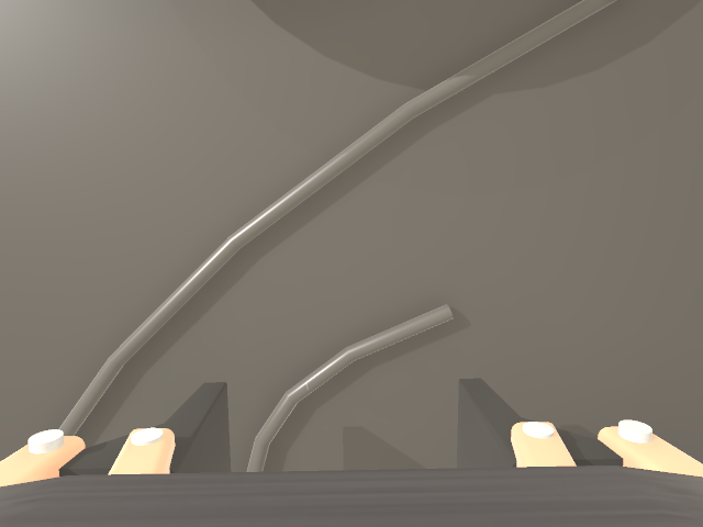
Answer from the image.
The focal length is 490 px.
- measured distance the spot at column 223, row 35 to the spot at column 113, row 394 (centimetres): 9.2
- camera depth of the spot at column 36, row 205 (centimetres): 11.6
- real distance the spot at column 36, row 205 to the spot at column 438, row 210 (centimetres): 9.7
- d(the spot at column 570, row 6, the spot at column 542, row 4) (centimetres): 0.7
